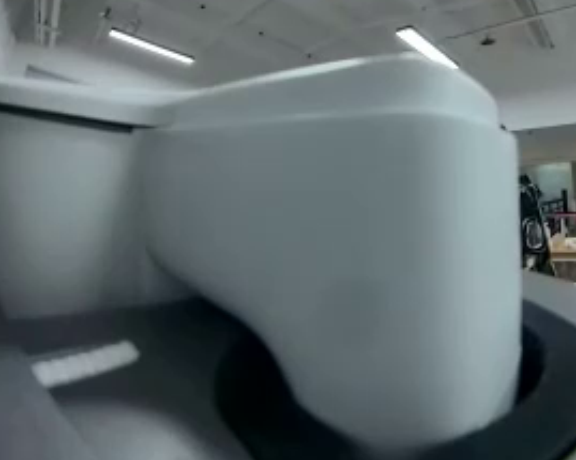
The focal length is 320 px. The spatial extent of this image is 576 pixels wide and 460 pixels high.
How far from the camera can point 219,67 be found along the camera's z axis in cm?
609.4

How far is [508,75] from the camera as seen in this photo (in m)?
3.536

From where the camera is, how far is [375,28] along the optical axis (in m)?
3.893

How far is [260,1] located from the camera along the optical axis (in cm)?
377.8

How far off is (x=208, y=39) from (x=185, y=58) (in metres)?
1.055

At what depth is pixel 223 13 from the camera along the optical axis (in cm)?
432.0

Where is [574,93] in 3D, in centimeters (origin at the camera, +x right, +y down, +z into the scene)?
(364.4, -153.0, 280.2)

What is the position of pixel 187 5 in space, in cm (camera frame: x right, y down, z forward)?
(-173.6, -303.8, 421.5)

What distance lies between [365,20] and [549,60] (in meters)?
2.800

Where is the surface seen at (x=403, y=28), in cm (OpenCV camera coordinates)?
(98.2, -184.5, 248.6)

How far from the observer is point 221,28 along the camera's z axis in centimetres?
481.6

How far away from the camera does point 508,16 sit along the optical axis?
2.702 metres

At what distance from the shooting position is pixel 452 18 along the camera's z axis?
10.194ft

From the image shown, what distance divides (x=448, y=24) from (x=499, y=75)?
1212 millimetres

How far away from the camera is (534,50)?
3.128 meters

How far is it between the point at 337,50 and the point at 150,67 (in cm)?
343.4
